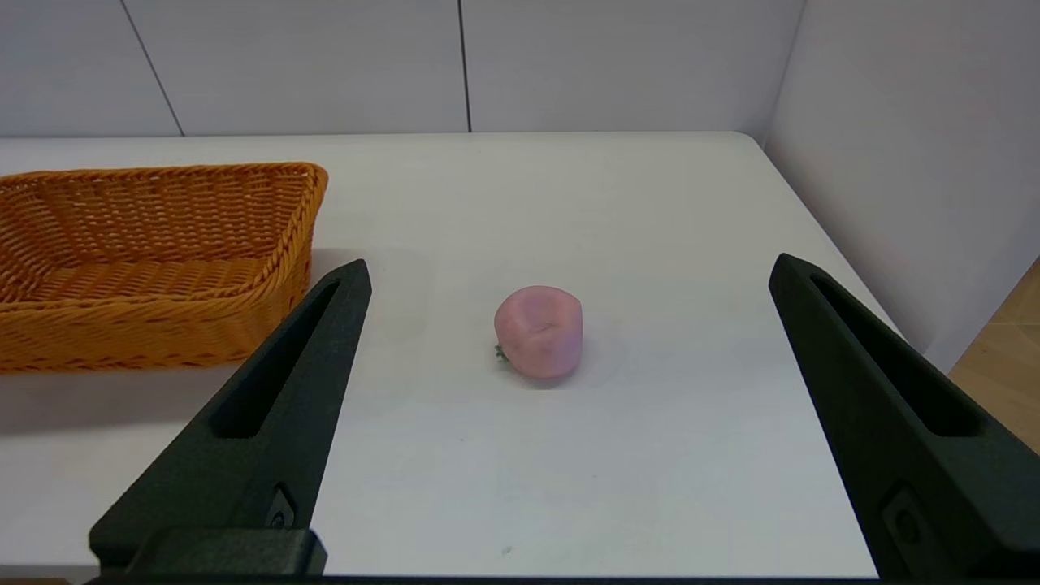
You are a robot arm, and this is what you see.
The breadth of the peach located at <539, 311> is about 2.3 in.
